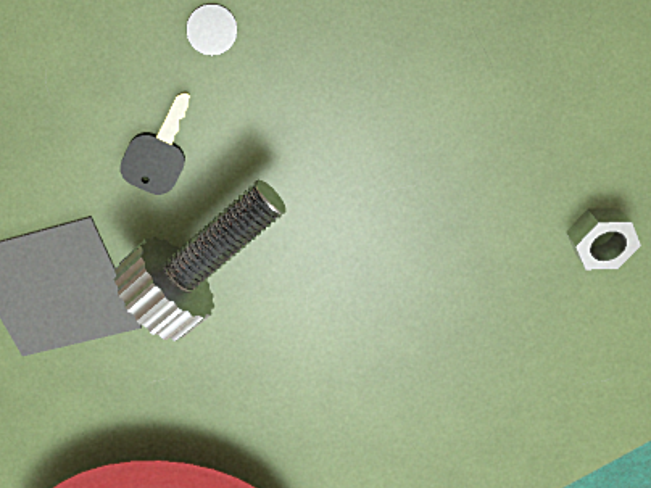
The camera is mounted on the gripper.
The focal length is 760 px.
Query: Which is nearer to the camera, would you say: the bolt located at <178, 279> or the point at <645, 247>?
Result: The bolt located at <178, 279>
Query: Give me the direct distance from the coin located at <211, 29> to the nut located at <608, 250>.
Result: 217 mm
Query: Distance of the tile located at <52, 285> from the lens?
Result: 375 mm
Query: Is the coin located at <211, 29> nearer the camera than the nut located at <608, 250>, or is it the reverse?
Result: The coin
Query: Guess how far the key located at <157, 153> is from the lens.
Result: 342 mm
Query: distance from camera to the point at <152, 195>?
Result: 357 mm
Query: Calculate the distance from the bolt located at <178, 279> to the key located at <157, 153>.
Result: 59 mm
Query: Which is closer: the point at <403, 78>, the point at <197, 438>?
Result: The point at <403, 78>
